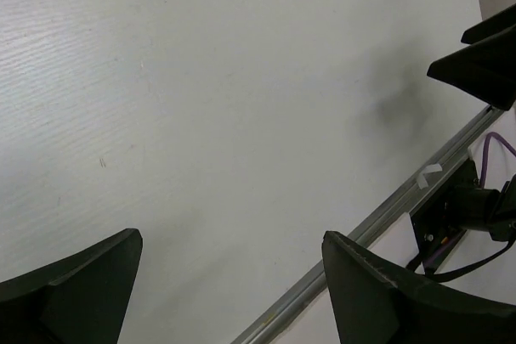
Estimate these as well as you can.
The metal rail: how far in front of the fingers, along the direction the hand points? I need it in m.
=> 0.211 m
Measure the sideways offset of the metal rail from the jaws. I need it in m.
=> 0.232 m right
